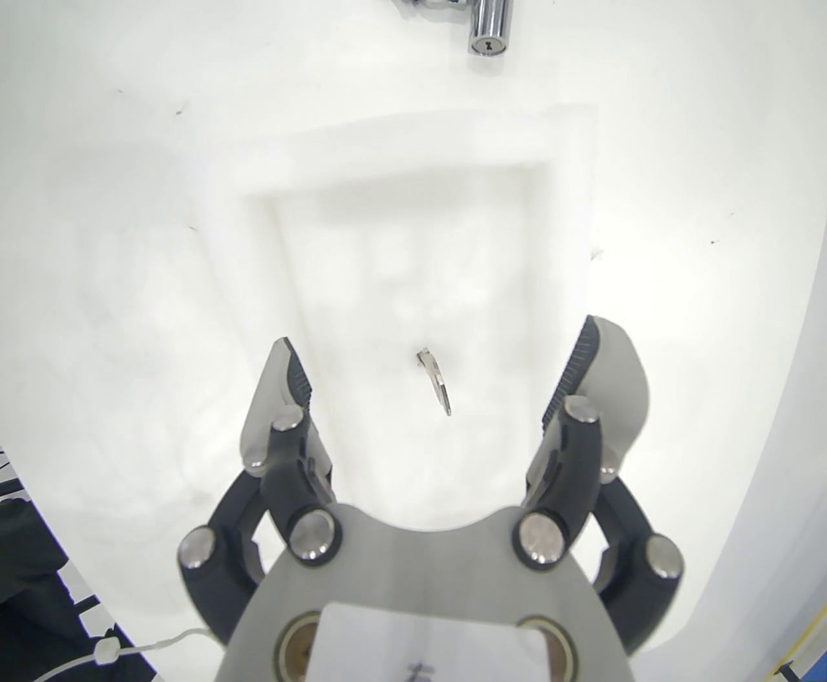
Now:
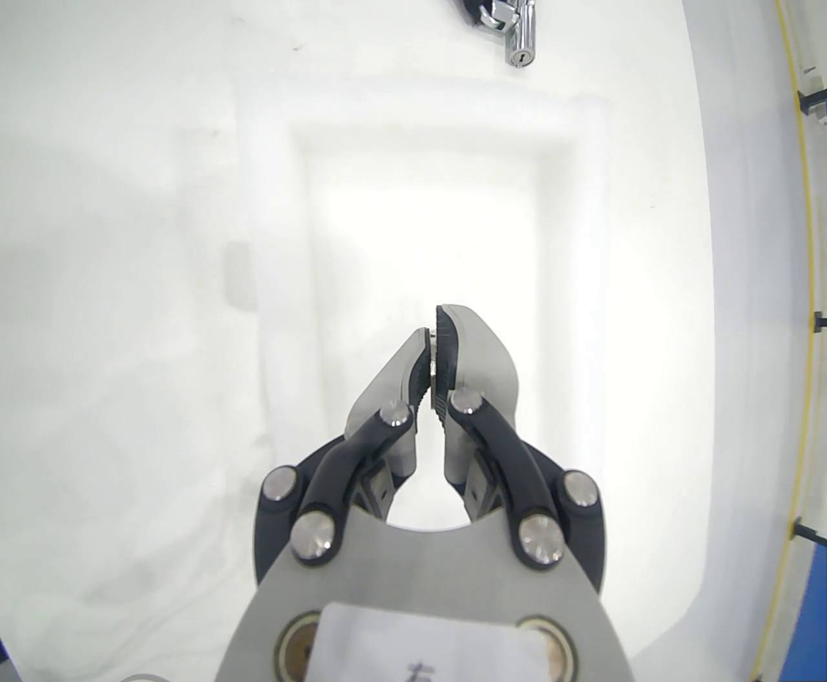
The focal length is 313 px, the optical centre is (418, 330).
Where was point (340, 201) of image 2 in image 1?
[251, 283]
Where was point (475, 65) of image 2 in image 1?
[422, 66]
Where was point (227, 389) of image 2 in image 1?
[182, 444]
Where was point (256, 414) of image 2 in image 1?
[208, 463]
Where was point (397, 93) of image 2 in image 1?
[305, 140]
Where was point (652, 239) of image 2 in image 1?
[710, 289]
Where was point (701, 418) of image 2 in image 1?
[736, 498]
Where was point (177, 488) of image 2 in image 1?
[162, 503]
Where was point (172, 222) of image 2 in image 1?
[110, 317]
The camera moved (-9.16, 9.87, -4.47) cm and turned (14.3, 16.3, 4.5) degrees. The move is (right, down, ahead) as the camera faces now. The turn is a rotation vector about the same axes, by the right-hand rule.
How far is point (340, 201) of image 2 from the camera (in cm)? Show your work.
In image 1: (251, 283)
Lens distortion: small
Without the rotation = (251, 283) rotated by (-14.3, -16.3, -4.5) degrees = (111, 381)
Disparity in x = 111 - 340 = -229 px
Pixels from centre = 111 - 418 = -307 px
Depth = (focal length * move right - pixels from centre * move ahead) / disparity = (313 * (-9.16) - (-307) * (-4.47)) / (-229) = (-2867.08 - 1372.29) / (-229) = -4239.37 / (-229) = 18.5 cm
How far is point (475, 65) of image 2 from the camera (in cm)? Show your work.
In image 1: (422, 66)
Lens distortion: too large to triangulate
Depth ≈ 21.1 cm
